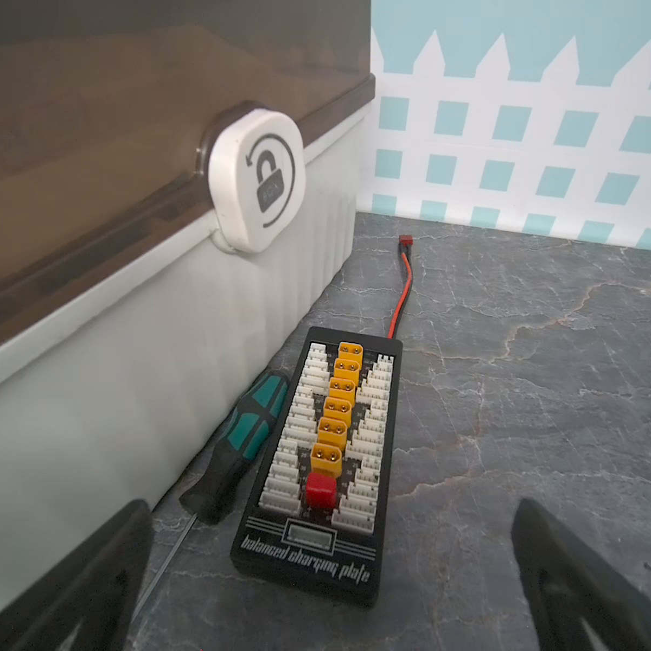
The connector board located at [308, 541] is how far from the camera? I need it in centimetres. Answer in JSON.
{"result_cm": 16.4}

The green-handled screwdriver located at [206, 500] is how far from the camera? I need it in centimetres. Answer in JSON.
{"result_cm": 17.4}

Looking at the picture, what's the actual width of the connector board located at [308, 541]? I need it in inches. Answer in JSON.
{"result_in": 2.6}

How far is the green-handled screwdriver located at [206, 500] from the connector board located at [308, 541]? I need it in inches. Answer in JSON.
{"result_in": 2.0}

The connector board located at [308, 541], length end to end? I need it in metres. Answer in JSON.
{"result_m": 0.141}

